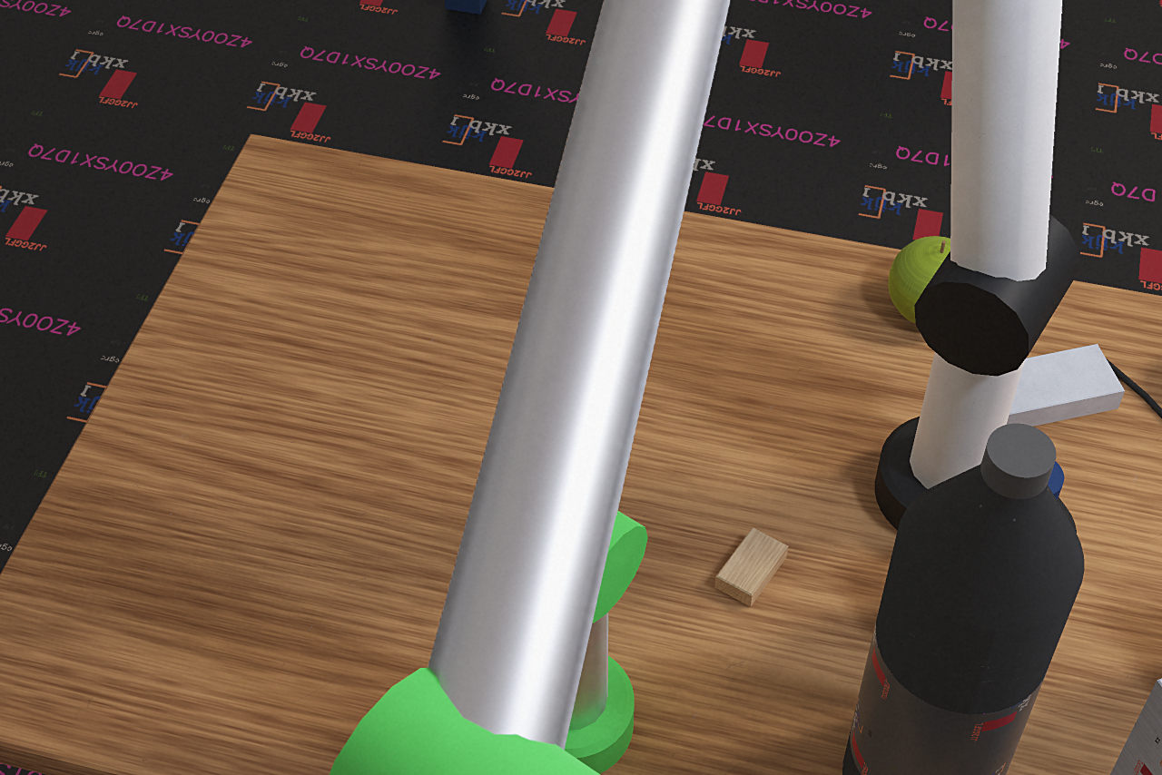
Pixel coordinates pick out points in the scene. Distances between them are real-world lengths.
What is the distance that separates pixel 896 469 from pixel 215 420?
0.455 metres

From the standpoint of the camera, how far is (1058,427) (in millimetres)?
1152

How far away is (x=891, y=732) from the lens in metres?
0.888

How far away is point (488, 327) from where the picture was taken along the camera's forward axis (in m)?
1.213

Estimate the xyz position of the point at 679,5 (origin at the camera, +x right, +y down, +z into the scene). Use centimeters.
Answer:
(3.3, -12.8, 57.6)

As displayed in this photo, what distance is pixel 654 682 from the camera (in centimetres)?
103.0

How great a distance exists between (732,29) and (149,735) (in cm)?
190.4

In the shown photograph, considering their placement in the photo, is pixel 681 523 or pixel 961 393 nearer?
pixel 961 393

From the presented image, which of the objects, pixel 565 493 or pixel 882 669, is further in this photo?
pixel 882 669

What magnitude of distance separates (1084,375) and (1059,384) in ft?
0.064

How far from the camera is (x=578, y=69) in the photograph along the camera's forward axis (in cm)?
262.4

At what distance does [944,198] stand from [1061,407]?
4.401 ft

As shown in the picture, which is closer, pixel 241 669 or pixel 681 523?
pixel 241 669

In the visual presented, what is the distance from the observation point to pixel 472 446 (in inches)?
45.10

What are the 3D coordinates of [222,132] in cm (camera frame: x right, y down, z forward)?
(-53.1, -37.9, 253.9)

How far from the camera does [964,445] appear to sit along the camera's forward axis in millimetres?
1033

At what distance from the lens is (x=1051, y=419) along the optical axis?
1.151 m
